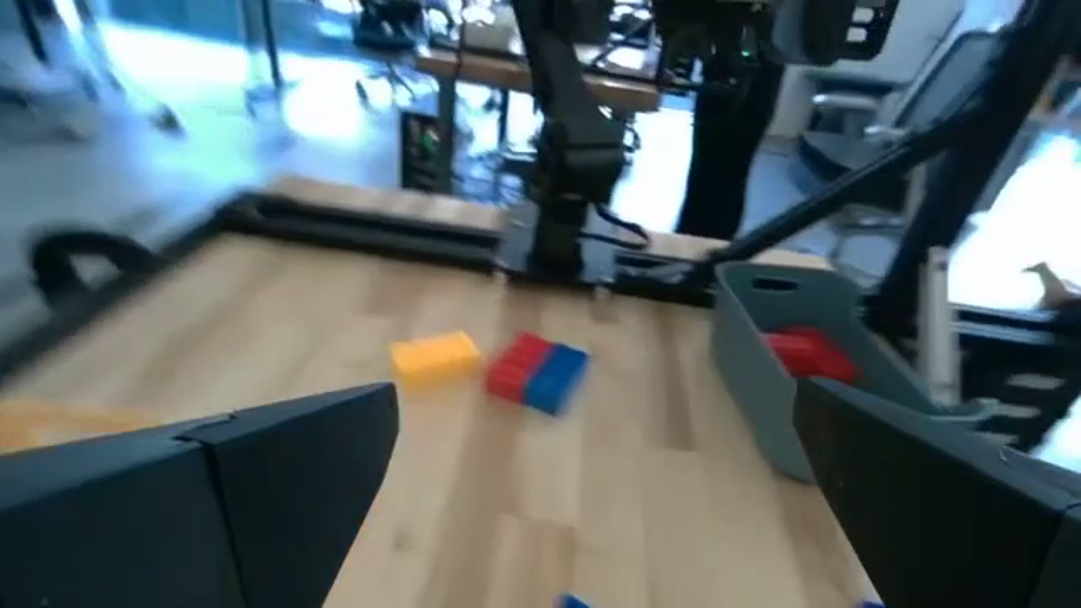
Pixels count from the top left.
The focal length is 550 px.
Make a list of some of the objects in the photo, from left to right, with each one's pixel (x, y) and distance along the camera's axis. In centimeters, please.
- yellow block: [453, 355], 43.2 cm
- red block: [507, 377], 41.9 cm
- blue block: [549, 389], 41.3 cm
- wooden desk: [652, 488], 36.7 cm
- gray plastic bin: [752, 299], 51.3 cm
- red block: [803, 352], 47.8 cm
- office chair: [823, 156], 221.2 cm

